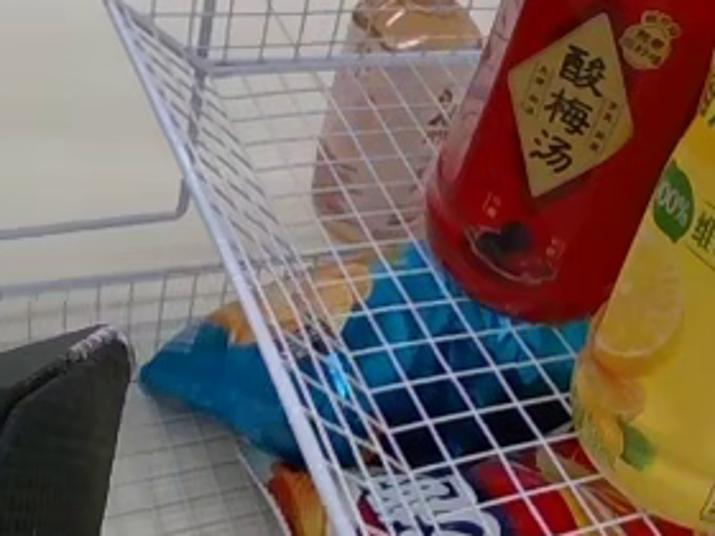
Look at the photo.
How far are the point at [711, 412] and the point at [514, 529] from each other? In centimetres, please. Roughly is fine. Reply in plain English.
Around 10 cm, point to point.

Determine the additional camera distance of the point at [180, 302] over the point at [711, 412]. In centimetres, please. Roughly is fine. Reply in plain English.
The point at [180, 302] is farther by 24 cm.

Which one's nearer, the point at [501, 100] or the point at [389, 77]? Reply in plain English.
It looks like the point at [501, 100] is nearer.

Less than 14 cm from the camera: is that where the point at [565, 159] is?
No

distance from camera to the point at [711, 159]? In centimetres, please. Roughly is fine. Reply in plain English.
About 18 cm.

